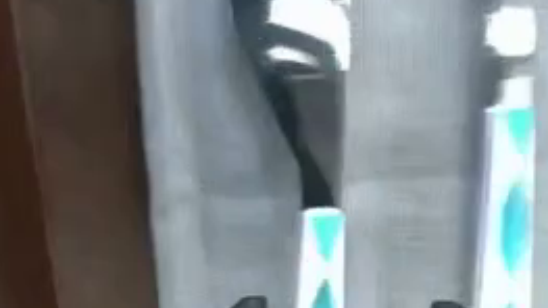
Depth reading at the point at [394, 88]? Answer in a sentence.
The depth is 12.0 cm.
What distance separates the point at [399, 238] from the camera? Tell me briefly.
Looks like 12.8 cm.
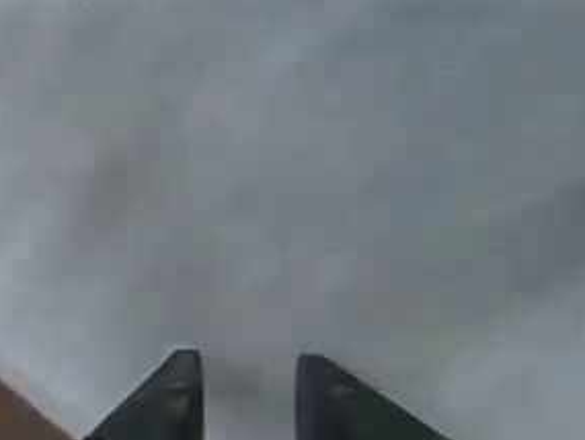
Depth reading at the point at [456, 354]? Answer in a sentence.
The depth is 12.0 cm.
What distance separates the point at [503, 334] from the camera? Tell me briefly.
Looks like 11.9 cm.
